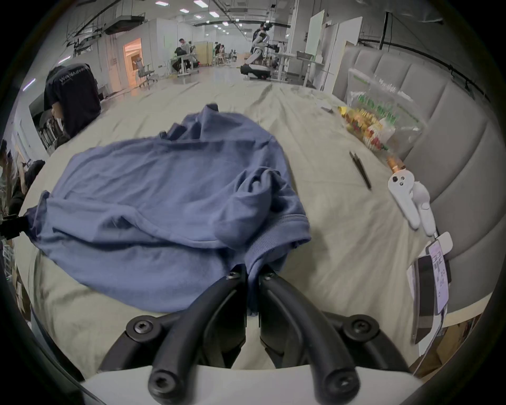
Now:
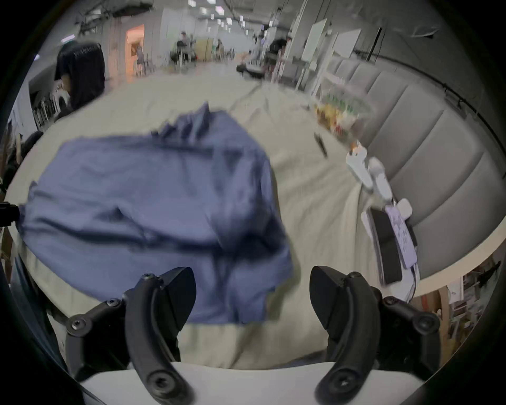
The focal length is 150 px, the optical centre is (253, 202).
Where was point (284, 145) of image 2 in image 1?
[318, 184]
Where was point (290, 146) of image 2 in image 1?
[327, 184]
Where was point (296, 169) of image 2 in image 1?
[339, 227]
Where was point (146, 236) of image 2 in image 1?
moved
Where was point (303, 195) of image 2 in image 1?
[349, 272]
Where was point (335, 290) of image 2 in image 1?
on the gripper
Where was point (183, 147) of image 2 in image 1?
moved
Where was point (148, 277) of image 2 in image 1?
on the gripper
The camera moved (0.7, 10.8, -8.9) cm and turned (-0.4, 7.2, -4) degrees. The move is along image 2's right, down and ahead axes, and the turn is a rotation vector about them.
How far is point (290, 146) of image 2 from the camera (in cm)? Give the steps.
In image 1: (327, 184)
Lens distortion: too large to triangulate
Estimated depth: about 33.2 cm
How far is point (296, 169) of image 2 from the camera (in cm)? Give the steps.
In image 1: (339, 227)
Lens distortion: too large to triangulate
Estimated depth: about 28.9 cm
